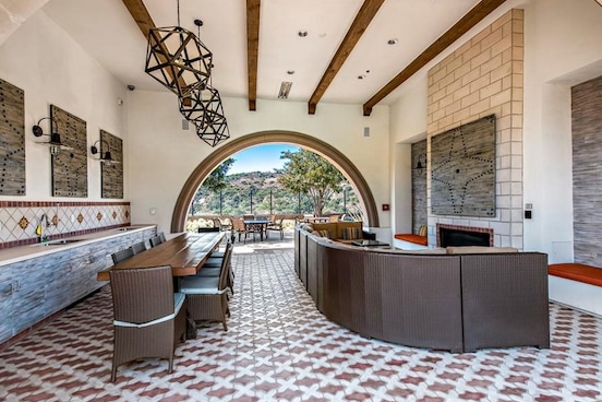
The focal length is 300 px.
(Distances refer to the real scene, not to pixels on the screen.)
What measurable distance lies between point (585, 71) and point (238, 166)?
11985 mm

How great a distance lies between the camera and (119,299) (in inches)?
89.9

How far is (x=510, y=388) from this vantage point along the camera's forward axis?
2184mm

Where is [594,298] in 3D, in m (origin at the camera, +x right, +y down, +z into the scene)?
(3.40, 1.13, 3.50)

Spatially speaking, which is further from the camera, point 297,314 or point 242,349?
point 297,314

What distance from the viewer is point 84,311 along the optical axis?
3.83 m

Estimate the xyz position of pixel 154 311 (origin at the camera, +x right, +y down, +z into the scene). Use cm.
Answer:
(-115, 87, 232)

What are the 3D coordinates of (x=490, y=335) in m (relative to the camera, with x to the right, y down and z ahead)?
(1.72, 1.23, 2.74)

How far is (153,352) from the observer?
2376mm

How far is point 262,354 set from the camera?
274cm

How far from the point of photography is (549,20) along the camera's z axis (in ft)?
13.2

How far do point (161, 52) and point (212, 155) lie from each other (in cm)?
524

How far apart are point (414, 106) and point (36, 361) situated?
7688mm

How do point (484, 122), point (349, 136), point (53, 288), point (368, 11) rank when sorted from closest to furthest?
point (53, 288) < point (368, 11) < point (484, 122) < point (349, 136)

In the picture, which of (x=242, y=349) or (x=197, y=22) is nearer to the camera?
(x=242, y=349)

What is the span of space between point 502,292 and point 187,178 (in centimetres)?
670

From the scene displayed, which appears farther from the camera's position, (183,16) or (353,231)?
(353,231)

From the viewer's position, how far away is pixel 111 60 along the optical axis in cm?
558

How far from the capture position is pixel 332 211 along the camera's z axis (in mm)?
13950

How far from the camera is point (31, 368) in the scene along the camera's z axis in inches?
98.3

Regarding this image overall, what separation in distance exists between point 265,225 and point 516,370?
28.6ft

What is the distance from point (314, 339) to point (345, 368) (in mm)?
612

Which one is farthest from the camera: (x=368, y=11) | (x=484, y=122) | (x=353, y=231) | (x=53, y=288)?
(x=353, y=231)
